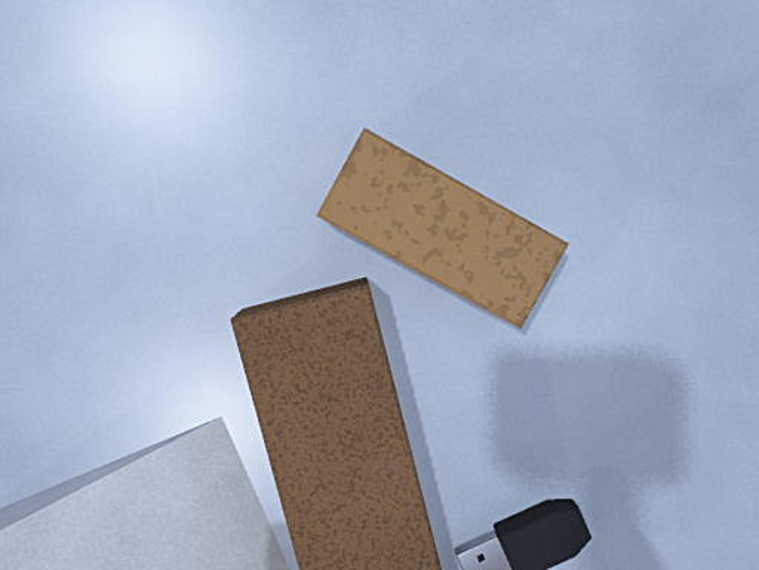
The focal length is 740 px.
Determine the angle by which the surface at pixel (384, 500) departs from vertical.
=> Around 90°
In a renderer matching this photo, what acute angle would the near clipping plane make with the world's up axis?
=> Around 84°
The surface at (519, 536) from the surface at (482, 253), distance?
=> Around 7.5 centimeters
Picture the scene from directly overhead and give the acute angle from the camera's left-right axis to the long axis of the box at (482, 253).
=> Around 29°
